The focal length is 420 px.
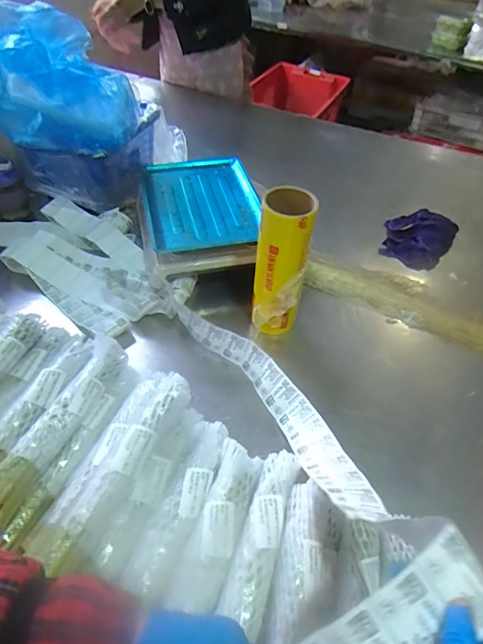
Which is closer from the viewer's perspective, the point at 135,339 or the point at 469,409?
the point at 469,409

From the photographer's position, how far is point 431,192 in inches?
44.86

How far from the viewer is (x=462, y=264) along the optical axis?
3.192ft

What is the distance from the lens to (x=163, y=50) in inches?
46.92

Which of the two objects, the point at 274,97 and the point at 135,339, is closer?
the point at 135,339

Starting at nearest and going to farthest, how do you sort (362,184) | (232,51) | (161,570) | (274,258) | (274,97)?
1. (161,570)
2. (274,258)
3. (362,184)
4. (232,51)
5. (274,97)

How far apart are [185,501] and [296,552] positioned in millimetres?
144

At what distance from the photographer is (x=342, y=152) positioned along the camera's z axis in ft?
4.04

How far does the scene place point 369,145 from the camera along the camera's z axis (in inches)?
49.92

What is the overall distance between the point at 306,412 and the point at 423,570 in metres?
0.38

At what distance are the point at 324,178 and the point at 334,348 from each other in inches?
21.64

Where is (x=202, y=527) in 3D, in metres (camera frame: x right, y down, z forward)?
(-0.046, 0.245, 0.506)

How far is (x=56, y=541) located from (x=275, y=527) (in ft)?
0.80

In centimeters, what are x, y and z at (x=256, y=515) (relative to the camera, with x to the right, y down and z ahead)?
(1.8, 23.5, 51.5)

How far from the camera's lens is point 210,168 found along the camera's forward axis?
3.190 ft

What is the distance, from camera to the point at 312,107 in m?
2.04

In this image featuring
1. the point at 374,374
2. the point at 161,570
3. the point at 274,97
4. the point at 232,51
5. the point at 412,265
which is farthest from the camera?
the point at 274,97

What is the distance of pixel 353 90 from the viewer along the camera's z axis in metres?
2.47

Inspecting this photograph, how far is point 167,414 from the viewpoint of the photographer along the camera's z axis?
0.56 m

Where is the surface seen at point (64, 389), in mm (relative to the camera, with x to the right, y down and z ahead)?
(-258, 99, 619)

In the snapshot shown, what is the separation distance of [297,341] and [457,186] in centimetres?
71.9

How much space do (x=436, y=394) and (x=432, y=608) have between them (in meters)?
0.52

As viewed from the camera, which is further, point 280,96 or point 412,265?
point 280,96
